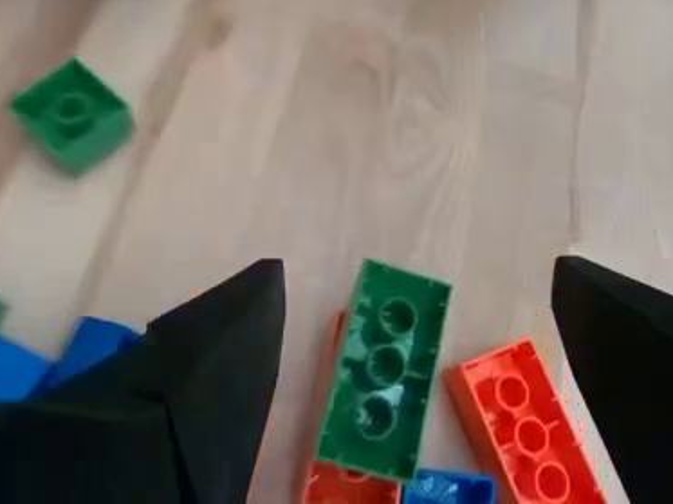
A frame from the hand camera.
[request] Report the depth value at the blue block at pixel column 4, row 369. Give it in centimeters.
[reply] roughly 17.0 centimetres
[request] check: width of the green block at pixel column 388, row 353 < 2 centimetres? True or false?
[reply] false
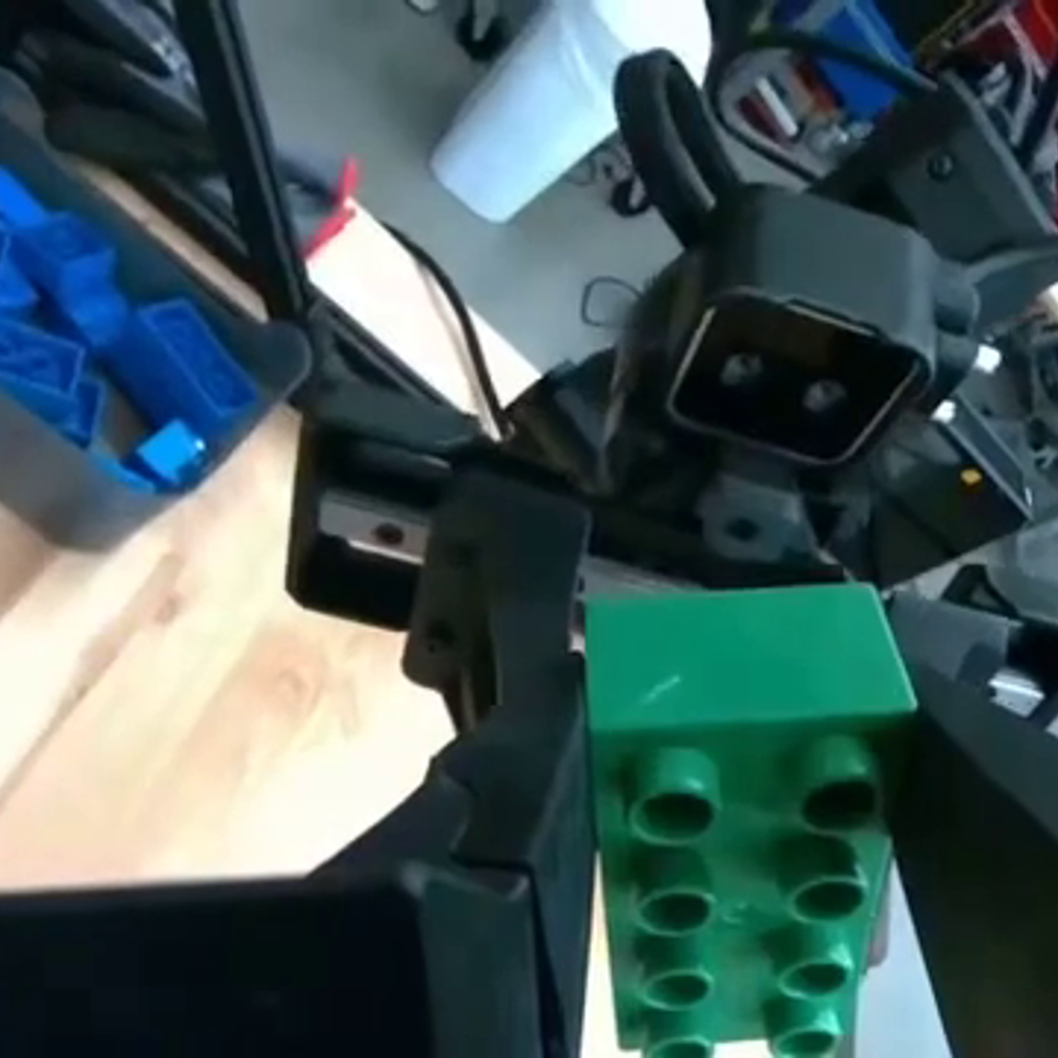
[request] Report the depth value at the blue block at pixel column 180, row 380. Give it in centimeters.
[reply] roughly 47.0 centimetres
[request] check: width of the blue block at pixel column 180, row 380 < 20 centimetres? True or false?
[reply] true
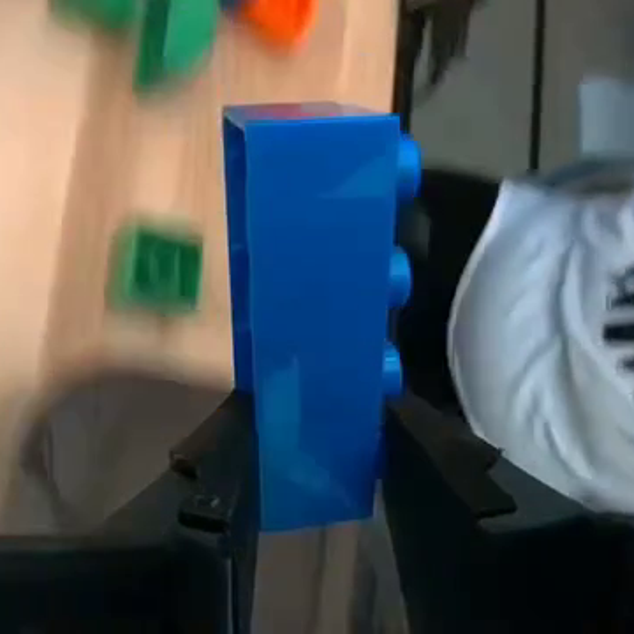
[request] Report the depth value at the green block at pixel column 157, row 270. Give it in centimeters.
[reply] roughly 23.9 centimetres
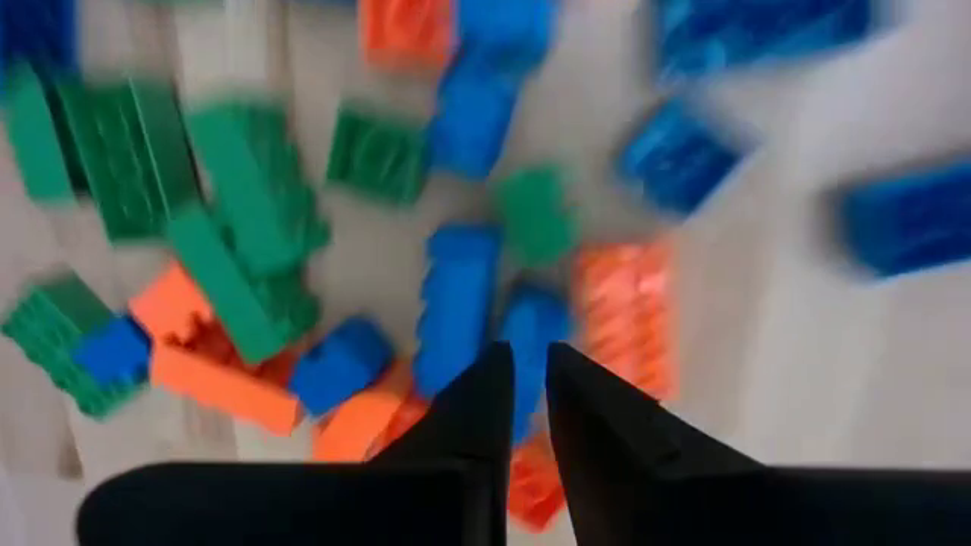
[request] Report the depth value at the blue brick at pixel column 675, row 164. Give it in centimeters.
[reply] roughly 16.3 centimetres
